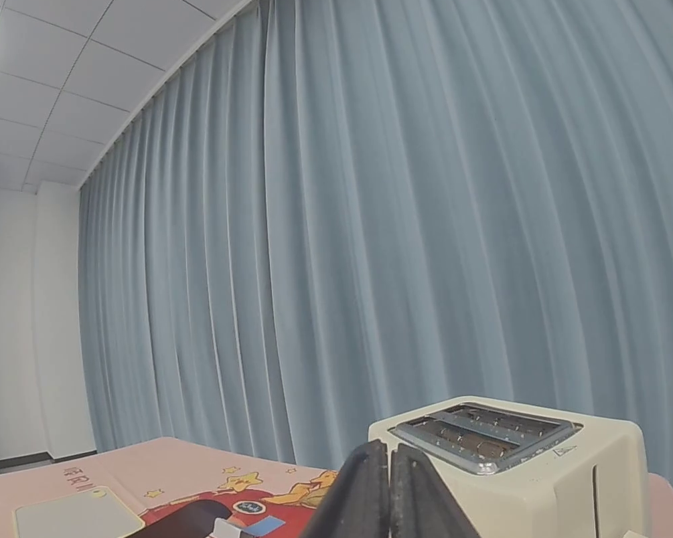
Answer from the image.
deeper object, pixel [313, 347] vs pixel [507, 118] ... pixel [313, 347]
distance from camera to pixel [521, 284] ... 85.6 centimetres
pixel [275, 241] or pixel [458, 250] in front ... pixel [458, 250]
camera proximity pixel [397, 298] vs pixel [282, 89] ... pixel [397, 298]
